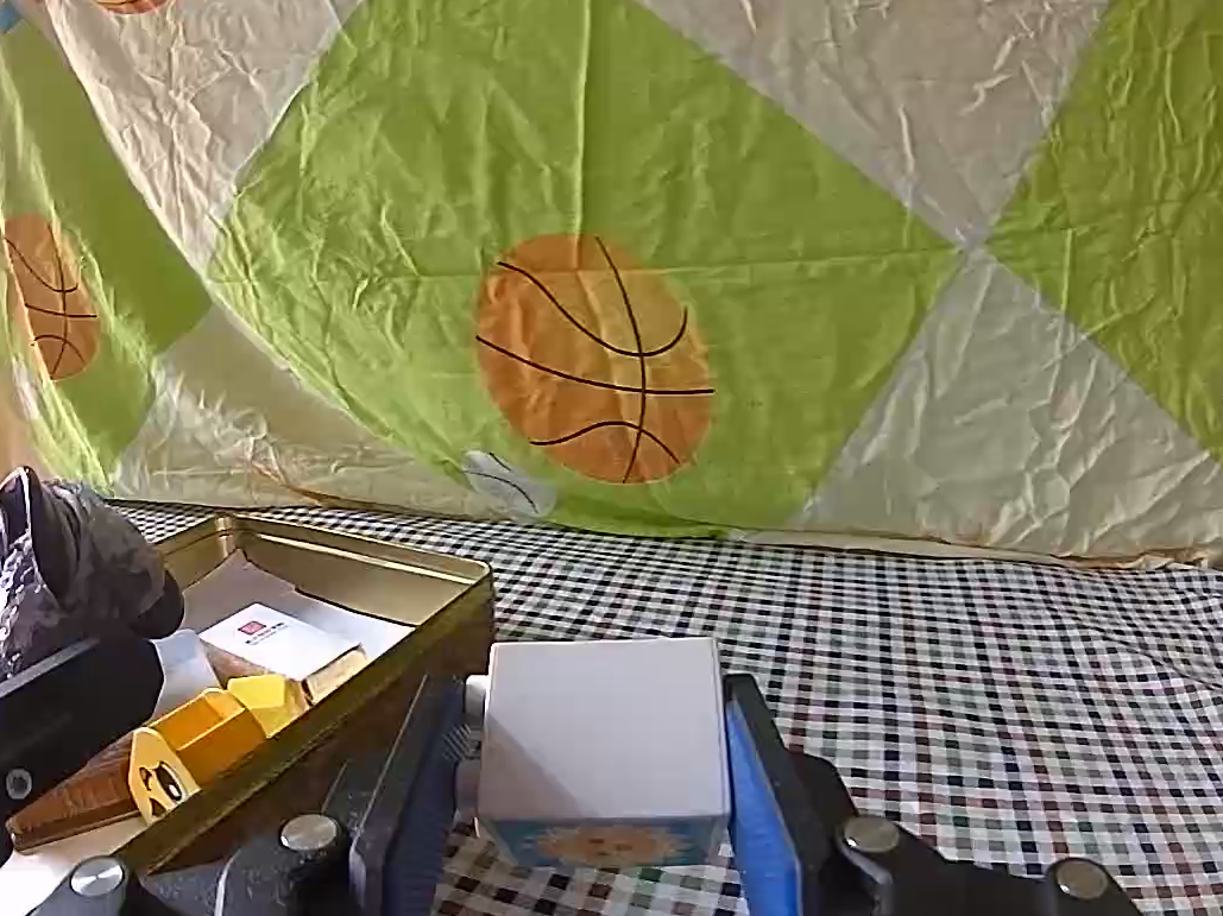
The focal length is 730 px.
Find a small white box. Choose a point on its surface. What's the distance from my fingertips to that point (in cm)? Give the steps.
Where the fingertips would meet: pixel (590, 705), depth ≈ 12.9 cm
Small white box: pixel (605, 739), depth ≈ 10.6 cm
Ahead = object depth - fingertip depth = 10.6 - 12.9 = -2.3 cm
Right of the fingertips ≈ 0.2 cm
Down from the fingertips ≈ -0.1 cm
Straight-line distance = sqrt(ahead^2 + right^2 + down^2) = sqrt((-2.3)^2 + 0.2^2 + (-0.1)^2) = 2.3 cm
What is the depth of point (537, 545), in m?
0.498
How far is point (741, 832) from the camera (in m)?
0.094
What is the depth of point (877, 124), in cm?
37.5
